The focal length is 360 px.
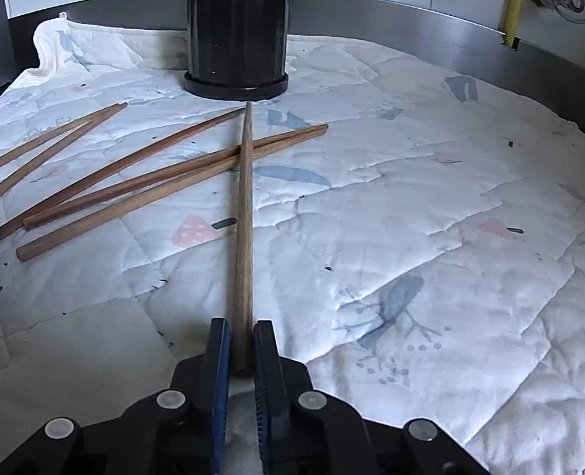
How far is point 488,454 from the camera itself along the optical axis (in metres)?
0.10

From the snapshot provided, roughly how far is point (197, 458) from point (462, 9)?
0.54 m

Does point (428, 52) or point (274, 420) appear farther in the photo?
point (428, 52)

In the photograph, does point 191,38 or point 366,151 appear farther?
point 191,38

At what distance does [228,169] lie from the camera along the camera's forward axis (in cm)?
22.1

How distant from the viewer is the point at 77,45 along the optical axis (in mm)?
393

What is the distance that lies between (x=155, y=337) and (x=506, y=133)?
402mm

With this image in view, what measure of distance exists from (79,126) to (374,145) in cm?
25.3

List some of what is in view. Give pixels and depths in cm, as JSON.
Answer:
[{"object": "chopstick", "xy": [245, 234], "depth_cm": 16.5}]

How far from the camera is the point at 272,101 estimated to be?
0.33 metres

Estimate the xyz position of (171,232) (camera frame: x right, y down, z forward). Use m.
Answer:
(-0.060, -0.002, 0.171)

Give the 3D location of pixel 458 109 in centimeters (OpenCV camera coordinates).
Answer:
(20.2, -14.9, 37.5)

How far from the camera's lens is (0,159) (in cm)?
21.4

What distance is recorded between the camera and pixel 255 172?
221 mm

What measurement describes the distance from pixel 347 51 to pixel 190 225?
0.34 m

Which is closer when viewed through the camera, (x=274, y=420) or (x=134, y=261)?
(x=274, y=420)

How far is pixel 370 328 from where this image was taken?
0.458 feet

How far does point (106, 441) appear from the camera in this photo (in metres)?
0.06
